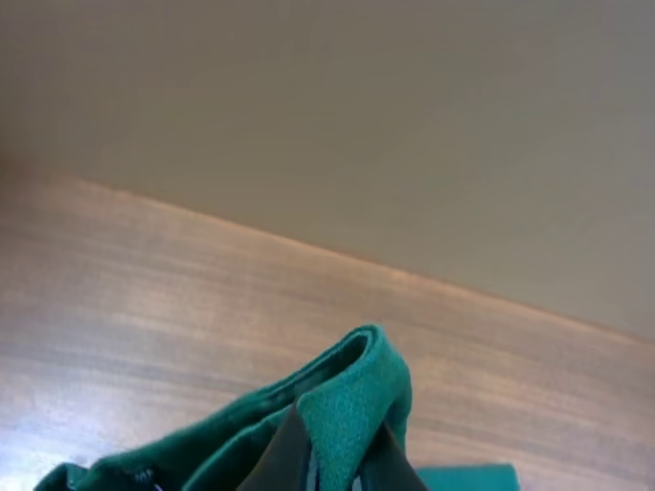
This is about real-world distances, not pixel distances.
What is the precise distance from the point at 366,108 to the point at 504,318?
14.61 inches

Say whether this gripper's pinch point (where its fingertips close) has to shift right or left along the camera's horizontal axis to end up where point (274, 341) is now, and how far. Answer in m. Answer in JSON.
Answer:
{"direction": "left", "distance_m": 0.063}

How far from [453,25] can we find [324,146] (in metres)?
0.192

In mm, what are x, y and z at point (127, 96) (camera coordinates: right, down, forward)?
(-234, -175, 522)

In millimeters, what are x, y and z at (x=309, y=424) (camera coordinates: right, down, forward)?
(-3, 29, 72)

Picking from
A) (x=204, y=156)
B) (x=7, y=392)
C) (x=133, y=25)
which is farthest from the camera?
(x=204, y=156)

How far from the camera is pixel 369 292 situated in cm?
61.3

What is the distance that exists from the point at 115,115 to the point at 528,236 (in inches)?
21.47

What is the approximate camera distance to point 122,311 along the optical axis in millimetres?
505

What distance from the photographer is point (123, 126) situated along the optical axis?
55.5 centimetres

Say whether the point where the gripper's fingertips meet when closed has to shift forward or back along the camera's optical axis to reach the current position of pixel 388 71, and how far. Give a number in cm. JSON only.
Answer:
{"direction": "forward", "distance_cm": 35.5}

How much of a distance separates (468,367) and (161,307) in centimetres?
38.9

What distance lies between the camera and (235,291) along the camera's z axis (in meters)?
0.561

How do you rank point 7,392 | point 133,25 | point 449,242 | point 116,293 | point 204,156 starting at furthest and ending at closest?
point 449,242
point 204,156
point 116,293
point 133,25
point 7,392

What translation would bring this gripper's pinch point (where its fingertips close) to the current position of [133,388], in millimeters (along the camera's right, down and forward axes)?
(-198, 110, 355)

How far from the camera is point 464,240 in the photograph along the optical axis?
23.54 inches

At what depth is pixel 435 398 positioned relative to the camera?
525 mm

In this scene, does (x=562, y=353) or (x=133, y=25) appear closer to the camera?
(x=133, y=25)

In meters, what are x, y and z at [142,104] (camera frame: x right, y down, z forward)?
(-0.219, -0.167, 0.528)

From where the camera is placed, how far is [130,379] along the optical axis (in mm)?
457

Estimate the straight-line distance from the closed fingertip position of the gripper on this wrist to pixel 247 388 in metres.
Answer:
0.412

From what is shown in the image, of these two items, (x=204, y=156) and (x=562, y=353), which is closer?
(x=204, y=156)

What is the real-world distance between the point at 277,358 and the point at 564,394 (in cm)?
38.2

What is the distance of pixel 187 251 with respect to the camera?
585mm

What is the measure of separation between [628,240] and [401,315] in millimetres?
306

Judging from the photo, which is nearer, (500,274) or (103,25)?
(103,25)

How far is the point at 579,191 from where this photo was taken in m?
0.513
